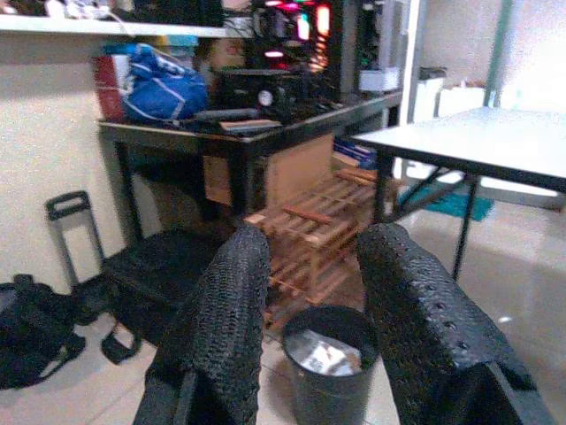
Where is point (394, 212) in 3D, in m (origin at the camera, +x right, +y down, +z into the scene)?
(0.274, 0.004, 0.925)

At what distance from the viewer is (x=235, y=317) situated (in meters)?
0.065

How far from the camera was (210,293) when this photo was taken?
6.8 cm

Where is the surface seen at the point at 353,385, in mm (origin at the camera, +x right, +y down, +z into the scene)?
(143, 386, 788)

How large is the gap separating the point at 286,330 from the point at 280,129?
21.36 inches

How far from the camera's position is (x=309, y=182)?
121.2cm

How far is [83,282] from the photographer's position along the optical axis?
4.025 feet

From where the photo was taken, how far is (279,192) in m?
1.080

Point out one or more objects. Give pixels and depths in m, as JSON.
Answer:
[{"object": "bin", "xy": [332, 376], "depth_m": 0.776}]

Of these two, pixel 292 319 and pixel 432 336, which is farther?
pixel 292 319

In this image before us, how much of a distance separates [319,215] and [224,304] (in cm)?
89.1

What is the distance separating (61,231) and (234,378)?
130.3 centimetres

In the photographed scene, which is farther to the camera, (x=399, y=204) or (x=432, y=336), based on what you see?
(x=399, y=204)

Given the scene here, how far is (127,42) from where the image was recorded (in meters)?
1.166

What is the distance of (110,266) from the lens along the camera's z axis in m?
1.096

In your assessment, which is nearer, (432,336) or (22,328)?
(432,336)

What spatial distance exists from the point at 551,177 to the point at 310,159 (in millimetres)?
719

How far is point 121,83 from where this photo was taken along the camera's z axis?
1.111 metres
